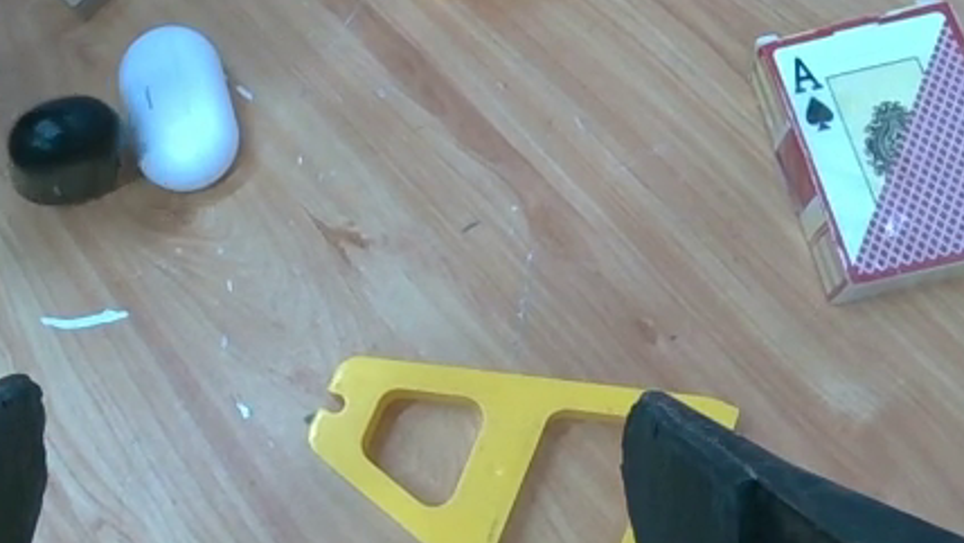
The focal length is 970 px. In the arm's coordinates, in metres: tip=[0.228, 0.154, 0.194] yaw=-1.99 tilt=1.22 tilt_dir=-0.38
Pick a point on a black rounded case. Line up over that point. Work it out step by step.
Black rounded case: pixel (66, 152)
Spot straight below the gripper: (413, 521)
Gap right in the image ≈ -0.119 m
Gap up in the image ≈ 0.125 m
Image right, in the arm's axes = (cos(yaw), sin(yaw)) = (cos(-1.99), sin(-1.99)) = (-0.407, -0.913)
Image up, in the arm's axes = (-sin(yaw), cos(yaw)) = (0.913, -0.407)
Move = gap right × image right + gap up × image up = -0.119 × (-0.407, -0.913) + 0.125 × (0.913, -0.407) = (0.163, 0.058) m
New position = tip + move = (0.228, 0.154) + (0.163, 0.058) = (0.391, 0.212) m
Distance to move = √(0.163² + 0.058²) = 0.173 m
Lined up already (within 0.02 m)? 0.173 ≥ 0.02, so no
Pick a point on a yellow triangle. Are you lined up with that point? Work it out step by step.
Yellow triangle: pixel (501, 503)
Spot straight below the gripper: (413, 521)
Gap right in the image ≈ 0.028 m
Gap up in the image ≈ 0.005 m
Image right, in the arm's axes = (cos(yaw), sin(yaw)) = (cos(-1.99), sin(-1.99)) = (-0.407, -0.913)
Image up, in the arm's axes = (-sin(yaw), cos(yaw)) = (0.913, -0.407)
Move = gap right × image right + gap up × image up = 0.028 × (-0.407, -0.913) + 0.005 × (0.913, -0.407) = (-0.007, -0.028) m
New position = tip + move = (0.228, 0.154) + (-0.007, -0.028) = (0.221, 0.126) m
Distance to move = √((-0.007)² + (-0.028)²) = 0.029 m
Lined up (within 0.02 m)? 0.029 ≥ 0.02, so no
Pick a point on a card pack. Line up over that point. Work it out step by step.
Card pack: pixel (902, 147)
Spot straight below the gripper: (413, 521)
Gap right in the image ≈ 0.162 m
Gap up in the image ≈ 0.116 m
Image right, in the arm's axes = (cos(yaw), sin(yaw)) = (cos(-1.99), sin(-1.99)) = (-0.407, -0.913)
Image up, in the arm's axes = (-sin(yaw), cos(yaw)) = (0.913, -0.407)
Move = gap right × image right + gap up × image up = 0.162 × (-0.407, -0.913) + 0.116 × (0.913, -0.407) = (0.040, -0.195) m
New position = tip + move = (0.228, 0.154) + (0.040, -0.195) = (0.268, -0.041) m
Distance to move = √(0.040² + (-0.195)²) = 0.199 m
Lined up already (within 0.02 m)? 0.199 ≥ 0.02, so no
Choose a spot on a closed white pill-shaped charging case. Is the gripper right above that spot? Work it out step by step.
Closed white pill-shaped charging case: pixel (179, 104)
Spot straight below the gripper: (413, 521)
Gap right in the image ≈ -0.083 m
Gap up in the image ≈ 0.148 m
Image right, in the arm's axes = (cos(yaw), sin(yaw)) = (cos(-1.99), sin(-1.99)) = (-0.407, -0.913)
Image up, in the arm's axes = (-sin(yaw), cos(yaw)) = (0.913, -0.407)
Move = gap right × image right + gap up × image up = -0.083 × (-0.407, -0.913) + 0.148 × (0.913, -0.407) = (0.169, 0.016) m
New position = tip + move = (0.228, 0.154) + (0.169, 0.016) = (0.397, 0.170) m
Distance to move = √(0.169² + 0.016²) = 0.170 m
Lined up (within 0.02 m)? 0.170 ≥ 0.02, so no
